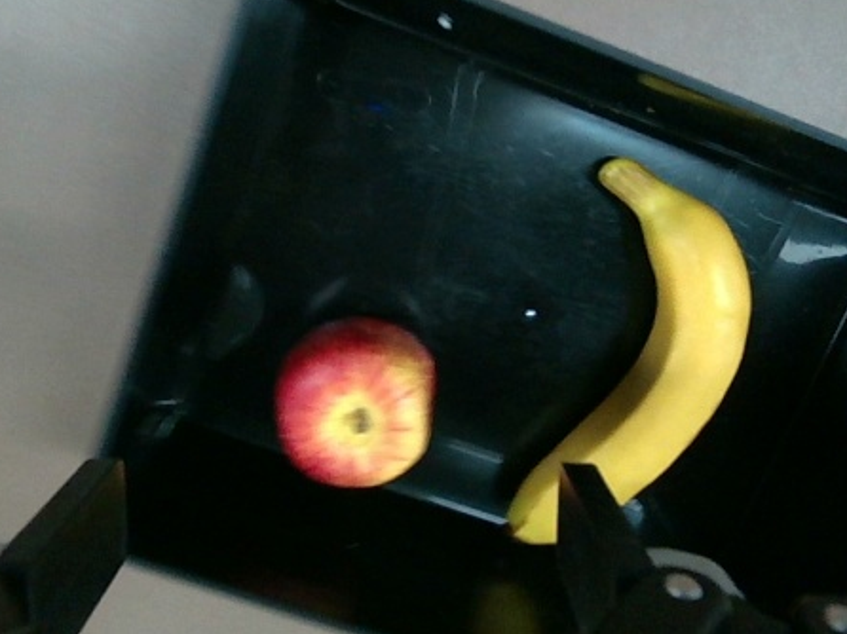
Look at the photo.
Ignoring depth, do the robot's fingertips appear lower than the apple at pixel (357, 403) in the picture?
yes
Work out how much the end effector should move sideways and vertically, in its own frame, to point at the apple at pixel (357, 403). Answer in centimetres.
left 0.2 centimetres and down 2.3 centimetres
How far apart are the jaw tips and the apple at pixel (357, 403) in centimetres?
13.9 centimetres
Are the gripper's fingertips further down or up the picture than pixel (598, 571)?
up
